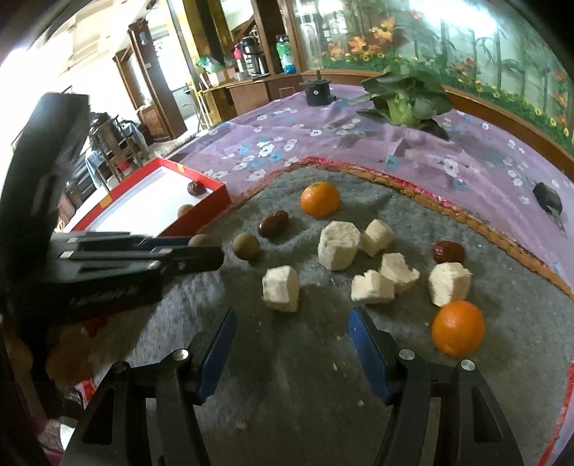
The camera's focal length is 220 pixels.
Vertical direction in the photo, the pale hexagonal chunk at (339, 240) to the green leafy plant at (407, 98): up.
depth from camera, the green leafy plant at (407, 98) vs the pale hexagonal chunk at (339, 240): farther
